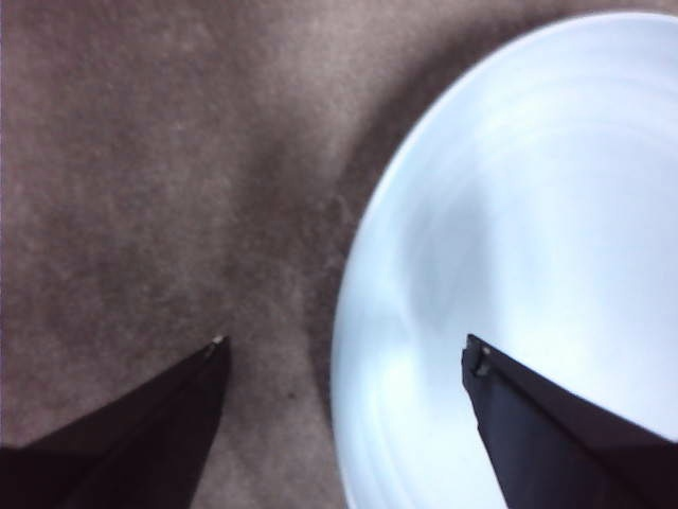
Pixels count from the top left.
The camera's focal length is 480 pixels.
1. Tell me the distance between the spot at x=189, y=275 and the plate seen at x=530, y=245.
Around 10.6 cm.
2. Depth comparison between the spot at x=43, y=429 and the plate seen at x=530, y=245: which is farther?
I think the plate seen at x=530, y=245.
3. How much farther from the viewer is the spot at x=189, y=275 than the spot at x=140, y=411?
Something like 4.5 cm.
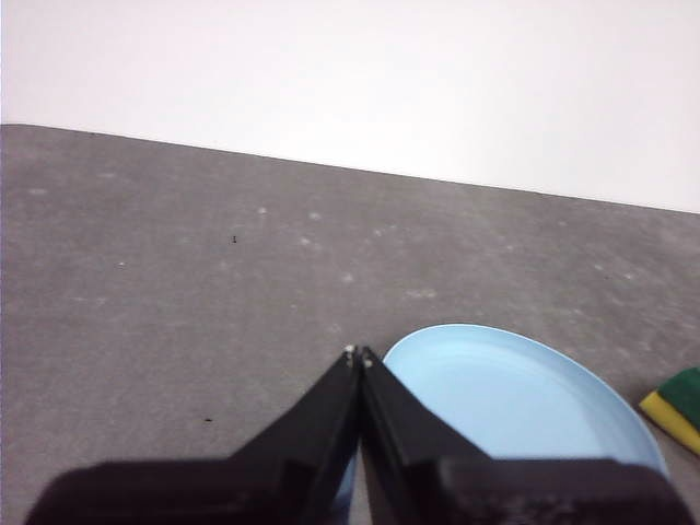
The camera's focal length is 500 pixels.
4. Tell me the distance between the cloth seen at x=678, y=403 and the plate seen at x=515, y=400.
Around 13.2 cm.
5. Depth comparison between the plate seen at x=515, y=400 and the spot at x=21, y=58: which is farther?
I think the spot at x=21, y=58.
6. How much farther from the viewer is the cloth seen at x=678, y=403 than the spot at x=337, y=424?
Something like 30.6 cm.
